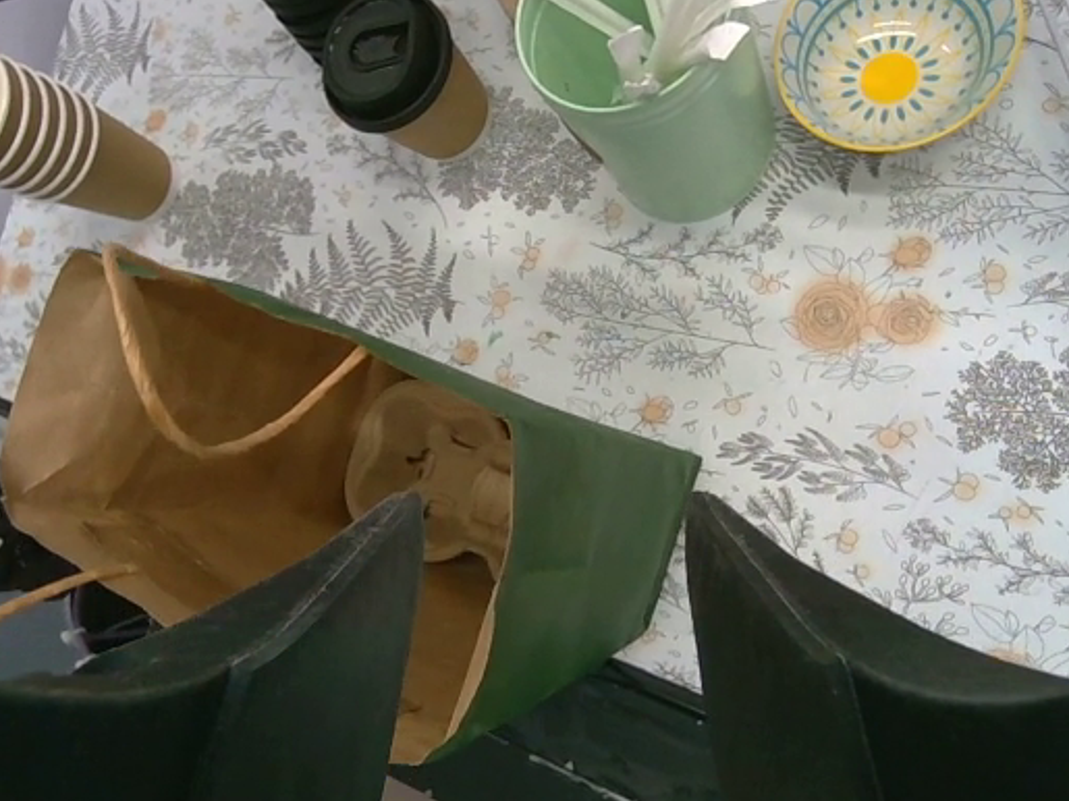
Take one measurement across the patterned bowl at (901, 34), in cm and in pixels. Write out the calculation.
Physical size: about 12.1 cm
Opposite edges: (777, 40), (1020, 40)
Apparent size = 1020 - 777 = 243 px
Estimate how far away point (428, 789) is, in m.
0.534
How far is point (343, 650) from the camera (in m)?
0.095
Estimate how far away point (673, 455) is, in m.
0.440
